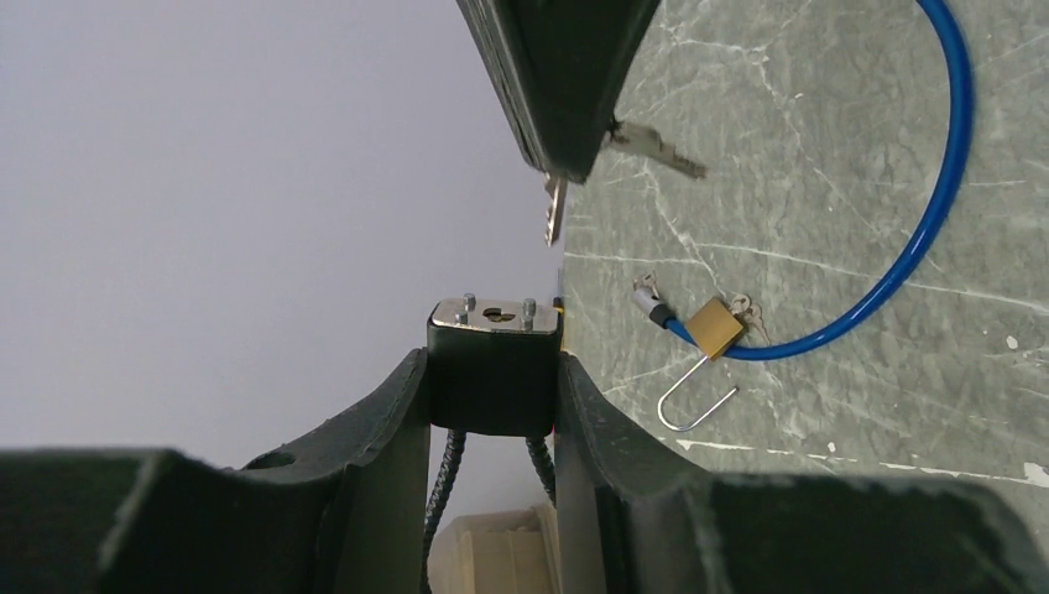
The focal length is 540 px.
Q1. If a robot asked for the item further right, in the camera's view, chose wrongly, which did it take, the black lock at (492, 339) or the brass padlock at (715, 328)?
A1. the black lock

Q2. Suppose someone rolled the brass padlock directly at the black lock. Would it head toward the left or right of the photo?
A2. left

Q3. Which is nearer to bumping into the bottom border of the picture: the small key at (635, 139) or the black lock?
A3. the black lock

Q4. A robot ignoring depth compares the image sizes of the small key at (635, 139) and the brass padlock. Would it overestimate or underestimate the true size of the brass padlock relative to the small key at (635, 139)?
A4. underestimate

